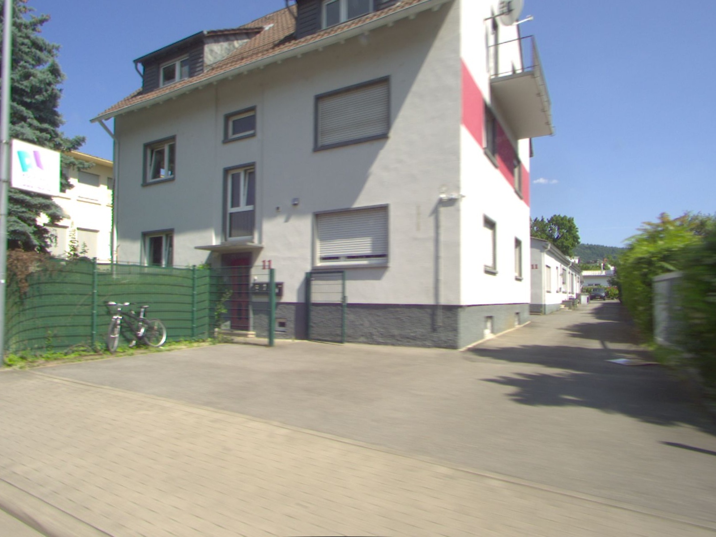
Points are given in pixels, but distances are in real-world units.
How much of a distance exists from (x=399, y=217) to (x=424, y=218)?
0.63m

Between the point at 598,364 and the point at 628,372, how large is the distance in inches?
31.6

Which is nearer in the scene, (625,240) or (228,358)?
(228,358)

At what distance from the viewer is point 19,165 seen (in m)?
7.22

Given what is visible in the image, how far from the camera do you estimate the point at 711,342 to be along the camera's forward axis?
531 cm

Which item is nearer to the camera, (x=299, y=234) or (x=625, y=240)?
(x=299, y=234)

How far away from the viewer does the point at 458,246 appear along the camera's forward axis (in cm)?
973

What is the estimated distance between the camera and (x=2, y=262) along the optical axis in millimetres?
6940

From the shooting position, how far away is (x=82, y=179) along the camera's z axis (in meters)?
21.0

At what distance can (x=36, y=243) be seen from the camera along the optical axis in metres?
13.8

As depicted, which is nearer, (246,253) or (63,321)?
(63,321)

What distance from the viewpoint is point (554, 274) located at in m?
29.8

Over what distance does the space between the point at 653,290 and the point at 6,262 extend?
14364 mm

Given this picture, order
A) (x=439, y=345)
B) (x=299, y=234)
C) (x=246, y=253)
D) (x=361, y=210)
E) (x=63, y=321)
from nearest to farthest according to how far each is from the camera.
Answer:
(x=63, y=321) < (x=439, y=345) < (x=361, y=210) < (x=299, y=234) < (x=246, y=253)

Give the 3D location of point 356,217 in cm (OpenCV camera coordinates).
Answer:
(-5, -124, 1114)

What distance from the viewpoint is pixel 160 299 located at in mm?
9999

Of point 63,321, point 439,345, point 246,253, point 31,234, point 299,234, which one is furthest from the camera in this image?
point 31,234

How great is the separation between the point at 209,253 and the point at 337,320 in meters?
5.02

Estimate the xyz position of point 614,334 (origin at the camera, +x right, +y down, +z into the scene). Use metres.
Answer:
(8.35, 2.07, 14.74)

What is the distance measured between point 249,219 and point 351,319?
4.52 m

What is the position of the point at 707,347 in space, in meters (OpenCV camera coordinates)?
(4.07, 0.89, 5.32)

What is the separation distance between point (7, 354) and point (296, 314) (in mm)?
6267

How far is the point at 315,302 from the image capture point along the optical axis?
11.4 metres
